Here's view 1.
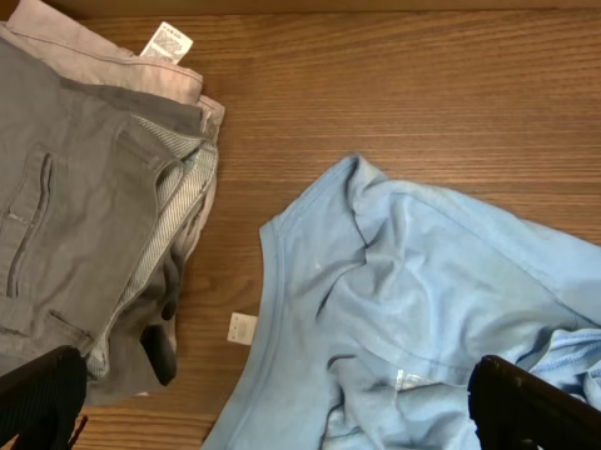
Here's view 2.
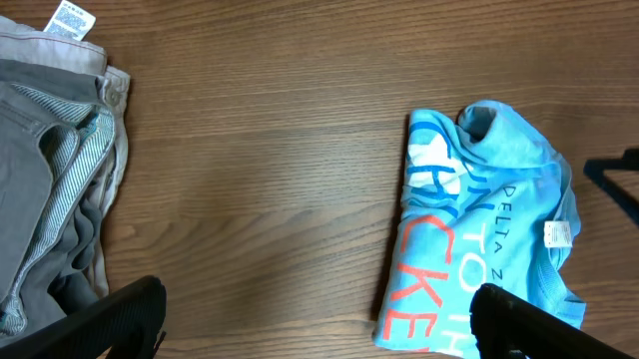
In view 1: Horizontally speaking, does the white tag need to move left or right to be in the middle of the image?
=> right
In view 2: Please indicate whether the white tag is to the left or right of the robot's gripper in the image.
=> right
